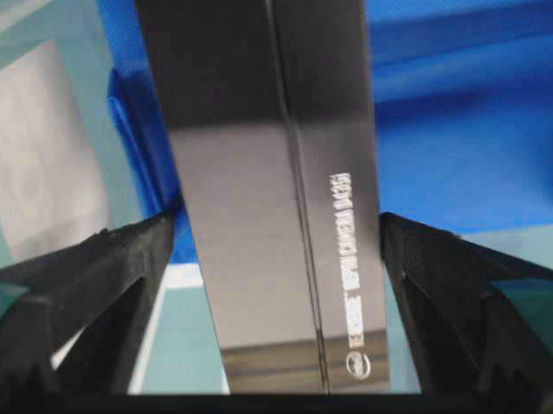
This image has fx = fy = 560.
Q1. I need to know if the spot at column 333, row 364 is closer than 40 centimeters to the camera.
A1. yes

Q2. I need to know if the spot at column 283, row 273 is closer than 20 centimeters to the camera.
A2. yes

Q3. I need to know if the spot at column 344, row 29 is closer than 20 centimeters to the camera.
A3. yes

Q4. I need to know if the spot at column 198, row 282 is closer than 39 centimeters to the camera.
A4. yes

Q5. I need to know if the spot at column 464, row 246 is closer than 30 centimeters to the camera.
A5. yes

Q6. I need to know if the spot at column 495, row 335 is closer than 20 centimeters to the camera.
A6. yes

